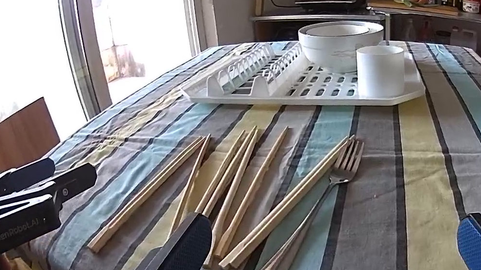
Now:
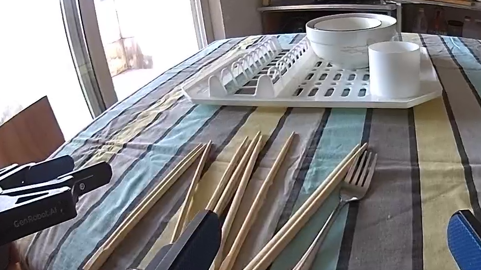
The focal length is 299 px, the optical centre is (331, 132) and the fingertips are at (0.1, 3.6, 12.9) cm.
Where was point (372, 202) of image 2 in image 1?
[359, 184]
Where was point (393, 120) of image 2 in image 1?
[379, 115]
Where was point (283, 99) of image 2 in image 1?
[277, 98]
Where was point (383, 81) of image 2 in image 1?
[370, 82]
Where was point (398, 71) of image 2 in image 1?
[384, 72]
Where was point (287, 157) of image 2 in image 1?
[282, 148]
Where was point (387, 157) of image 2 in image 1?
[373, 147]
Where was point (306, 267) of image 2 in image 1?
[300, 238]
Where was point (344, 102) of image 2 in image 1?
[334, 100]
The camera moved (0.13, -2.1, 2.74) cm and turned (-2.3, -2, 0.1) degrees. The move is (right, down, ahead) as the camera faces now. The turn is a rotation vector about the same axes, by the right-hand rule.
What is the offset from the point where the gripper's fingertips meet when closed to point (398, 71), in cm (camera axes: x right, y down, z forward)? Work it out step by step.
Same point in image 1: (384, 72)
Lens distortion: small
With the camera's turn undone = (384, 72) rotated by (2.3, 2, -0.1) degrees = (395, 59)
Parallax in y = 59 − 71 = -12 px
Pixels from centre = 59 − 132 = -73 px
Depth = (focal length × move down − pixels from centre × move ahead) ÷ parallax = (299 × (-2.1) − (-73) × 2.74) ÷ (-12) = (-627.9 − (-200.02)) ÷ (-12) = -427.88 ÷ (-12) = 35.7 cm
Right of the camera ≈ 8.2 cm
Down from the camera ≈ -7.5 cm
From the fingertips = (right, down, depth) − fingertips = (8.2, -7.5, 35.7) − (0.1, 3.6, 12.9) = (8.1, -11.1, 22.8) cm
Between the fingers? no
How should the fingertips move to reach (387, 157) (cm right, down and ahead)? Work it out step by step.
Same point in image 1: (373, 147)
Lens distortion: small
With the camera's turn undone = (373, 147) rotated by (2.3, 2, -0.1) degrees = (384, 135)
Parallax in y = 135 − 157 = -22 px
Pixels from centre = 135 − 132 = 3 px
Depth = (focal length × move down − pixels from centre × move ahead) ÷ parallax = (299 × (-2.1) − 3 × 2.74) ÷ (-22) = (-627.9 − 8.22) ÷ (-22) = -636.12 ÷ (-22) = 28.9 cm
Right of the camera = (x − centre x) × depth ÷ focal length = (387 − 331) × 28.9 ÷ 299 = 5.4 cm
Down from the camera = (y − centre y) × depth ÷ focal length = (157 − 132) × 28.9 ÷ 299 = 2.4 cm
From the fingertips = (right, down, depth) − fingertips = (5.4, 2.4, 28.9) − (0.1, 3.6, 12.9) = (5.3, -1.2, 16.0) cm
Between the fingers? no
